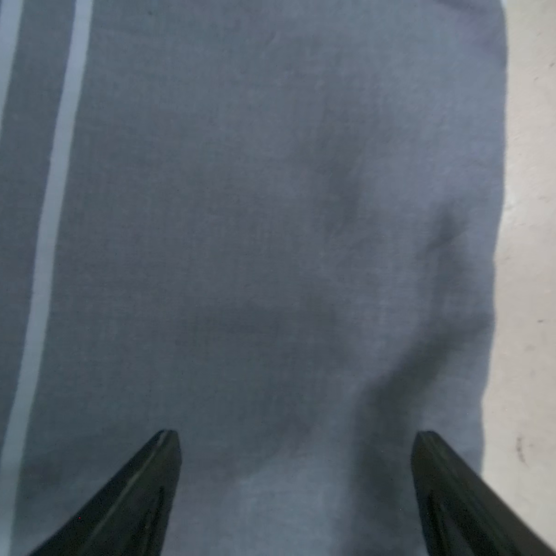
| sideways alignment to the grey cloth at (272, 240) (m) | 0.012 to the left |
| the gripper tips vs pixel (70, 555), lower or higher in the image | higher |
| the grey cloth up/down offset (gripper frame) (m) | 0.044 up |
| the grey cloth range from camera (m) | 0.120 |
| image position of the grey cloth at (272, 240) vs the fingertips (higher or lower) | higher |
